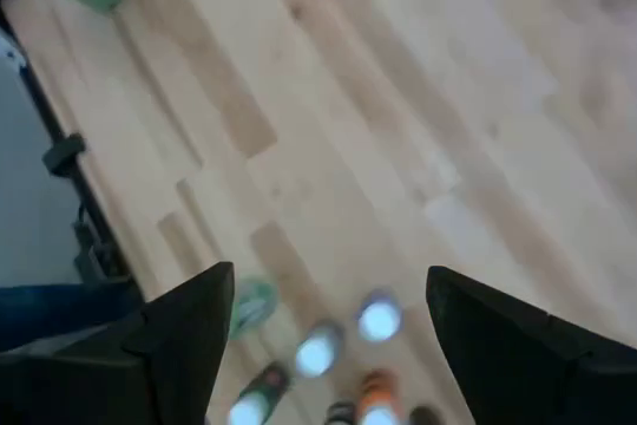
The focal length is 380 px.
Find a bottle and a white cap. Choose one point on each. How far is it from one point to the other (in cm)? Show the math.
Bottle: at (379, 403), depth ≈ 31.0 cm
White cap: at (381, 314), depth ≈ 29.8 cm
Difference in the image plane ≈ 7.5 cm
Depth difference = 31.0 - 29.8 = 1.2 cm
Total distance = √(difference in the image plane² + depth difference²) = √(7.5² + 1.2²) = 7.6 cm
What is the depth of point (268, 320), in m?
0.42
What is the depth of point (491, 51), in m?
0.39
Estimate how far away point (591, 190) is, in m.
0.36
